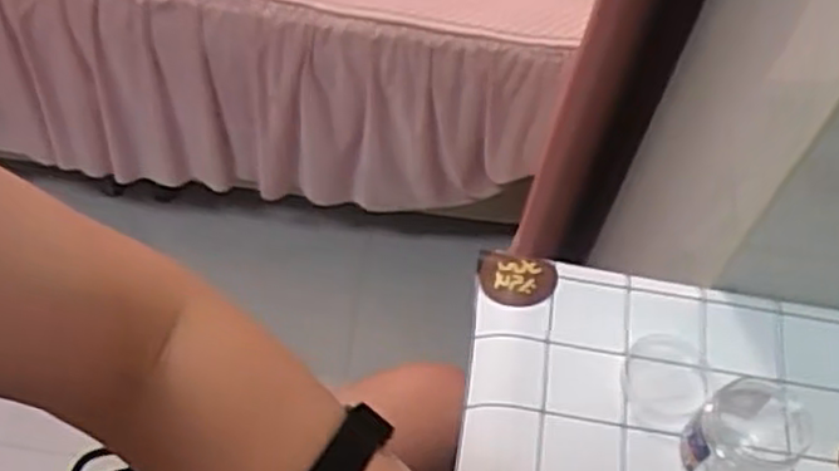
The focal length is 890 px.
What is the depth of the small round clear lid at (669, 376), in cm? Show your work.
Edges: (664, 334), (664, 429)
True size ≈ 5.7 cm
Apparent size = 429 - 334 = 95 px
Distance = focal length × true size / apparent size = 890 × 5.7 / 95 = 53.4 cm
